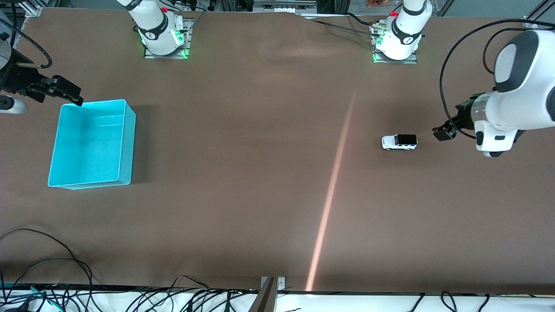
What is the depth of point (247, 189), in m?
1.061
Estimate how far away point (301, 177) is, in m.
1.080
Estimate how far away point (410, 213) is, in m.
1.033
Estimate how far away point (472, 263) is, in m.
0.982
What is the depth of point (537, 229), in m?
1.020
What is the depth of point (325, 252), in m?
0.991
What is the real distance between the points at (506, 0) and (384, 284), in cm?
271.3
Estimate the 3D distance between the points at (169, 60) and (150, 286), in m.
0.911
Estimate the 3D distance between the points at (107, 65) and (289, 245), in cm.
108.9
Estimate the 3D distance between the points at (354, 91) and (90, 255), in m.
1.177
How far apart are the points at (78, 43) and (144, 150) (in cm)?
63.6
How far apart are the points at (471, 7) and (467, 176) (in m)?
2.003
